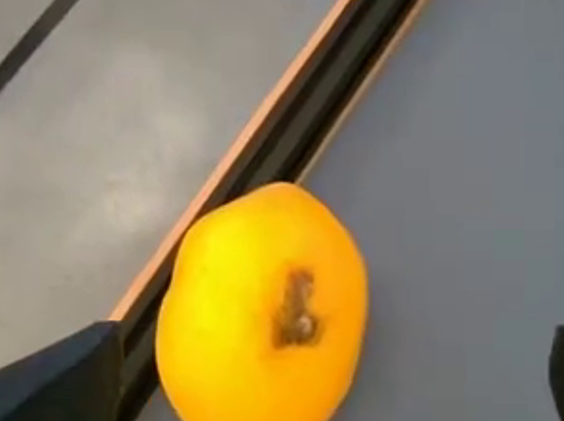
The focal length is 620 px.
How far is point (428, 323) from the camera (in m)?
0.230
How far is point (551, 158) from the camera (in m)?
0.247
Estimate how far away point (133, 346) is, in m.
0.234
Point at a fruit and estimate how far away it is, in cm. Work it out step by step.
Pixel: (263, 313)
Edge pixels: (160, 380), (363, 268)
Span in pixels = √((363 − 160)² + (380 − 268)²) = 232 px
Actual span ≈ 7.3 cm
Depth = focal length × actual span ÷ span in pixels = 620 × 7.3 ÷ 232 = 19.5 cm
